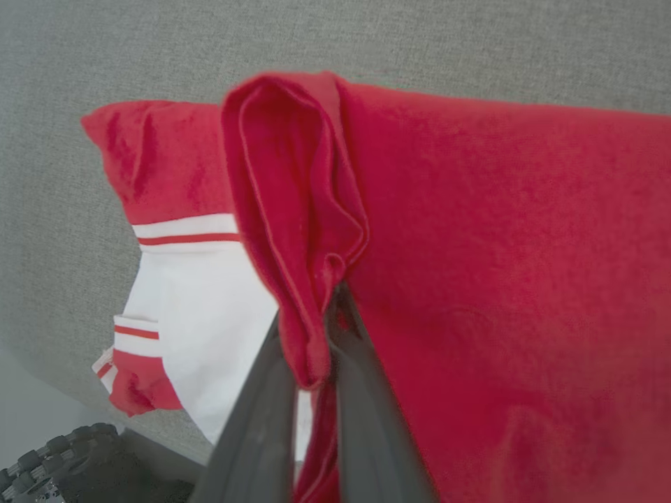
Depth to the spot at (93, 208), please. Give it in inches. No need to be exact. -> about 7 inches
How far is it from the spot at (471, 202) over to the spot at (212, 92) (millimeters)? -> about 138 millimeters
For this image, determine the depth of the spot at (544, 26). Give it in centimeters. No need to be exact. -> about 15 centimeters
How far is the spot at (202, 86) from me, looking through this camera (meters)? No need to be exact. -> about 0.18 meters
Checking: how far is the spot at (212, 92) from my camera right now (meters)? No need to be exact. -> about 0.17 meters
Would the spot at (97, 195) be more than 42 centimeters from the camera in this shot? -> nope
